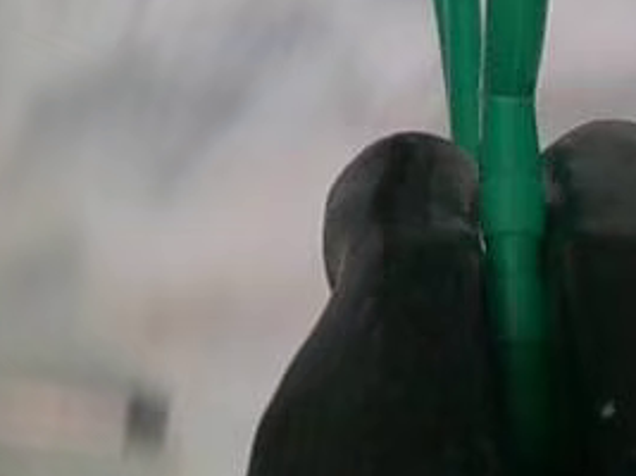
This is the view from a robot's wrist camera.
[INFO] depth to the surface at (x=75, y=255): 83.3 cm.
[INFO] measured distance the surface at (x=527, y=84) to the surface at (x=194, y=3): 75.1 cm.
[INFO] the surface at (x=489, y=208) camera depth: 8.2 cm.
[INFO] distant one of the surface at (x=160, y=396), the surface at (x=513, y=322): The surface at (x=160, y=396).
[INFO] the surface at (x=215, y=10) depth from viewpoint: 80.4 cm.
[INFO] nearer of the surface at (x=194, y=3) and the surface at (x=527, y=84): The surface at (x=527, y=84).
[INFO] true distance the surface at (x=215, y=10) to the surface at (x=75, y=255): 23.6 cm.
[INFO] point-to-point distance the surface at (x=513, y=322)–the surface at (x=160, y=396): 75.7 cm.
